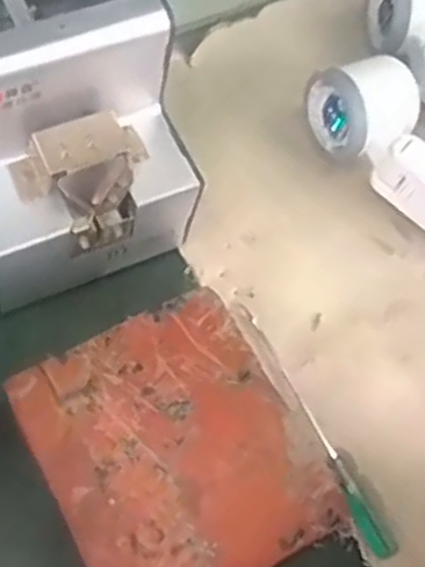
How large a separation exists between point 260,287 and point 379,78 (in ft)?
0.495

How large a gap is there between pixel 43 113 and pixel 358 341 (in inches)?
8.87

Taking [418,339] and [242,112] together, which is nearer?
[418,339]

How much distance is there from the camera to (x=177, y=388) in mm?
400

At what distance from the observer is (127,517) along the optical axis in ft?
1.214

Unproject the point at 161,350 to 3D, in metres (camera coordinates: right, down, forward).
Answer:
(-0.028, 0.036, 0.408)

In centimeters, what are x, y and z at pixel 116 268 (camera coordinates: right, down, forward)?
(-5.8, -0.9, 45.5)

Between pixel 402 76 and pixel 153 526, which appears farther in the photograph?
pixel 402 76

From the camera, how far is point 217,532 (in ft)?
1.231

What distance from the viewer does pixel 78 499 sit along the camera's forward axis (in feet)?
1.212

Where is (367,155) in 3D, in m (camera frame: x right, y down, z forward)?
(0.096, -0.081, 0.500)

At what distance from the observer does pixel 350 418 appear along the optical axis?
0.447 meters

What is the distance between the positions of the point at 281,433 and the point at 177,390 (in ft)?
0.189

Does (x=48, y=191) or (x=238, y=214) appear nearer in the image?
(x=48, y=191)

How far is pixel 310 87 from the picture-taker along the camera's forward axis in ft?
1.670

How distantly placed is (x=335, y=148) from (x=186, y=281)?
0.136 m

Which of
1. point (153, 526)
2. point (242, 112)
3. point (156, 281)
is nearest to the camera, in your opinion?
point (153, 526)

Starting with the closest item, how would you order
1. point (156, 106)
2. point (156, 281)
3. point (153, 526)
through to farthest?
point (153, 526)
point (156, 106)
point (156, 281)

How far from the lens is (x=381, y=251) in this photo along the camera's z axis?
50.0 centimetres

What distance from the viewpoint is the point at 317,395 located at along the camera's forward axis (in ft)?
1.470

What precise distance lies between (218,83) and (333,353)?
0.675 ft

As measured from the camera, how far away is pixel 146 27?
376 millimetres

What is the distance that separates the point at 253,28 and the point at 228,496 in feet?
1.103
